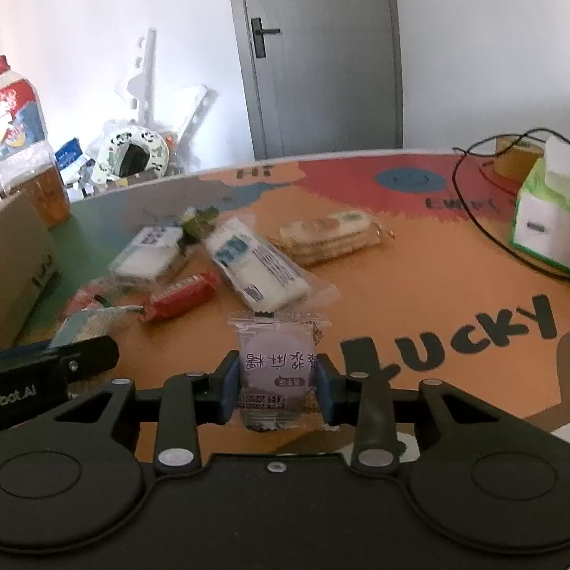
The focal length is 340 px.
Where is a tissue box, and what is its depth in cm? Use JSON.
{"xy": [564, 233], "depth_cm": 21.1}
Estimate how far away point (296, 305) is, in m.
0.218
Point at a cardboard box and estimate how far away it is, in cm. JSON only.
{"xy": [5, 254], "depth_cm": 23.2}
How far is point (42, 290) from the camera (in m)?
0.304
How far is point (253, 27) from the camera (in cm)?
140.2
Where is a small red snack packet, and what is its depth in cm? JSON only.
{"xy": [194, 291], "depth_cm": 24.1}
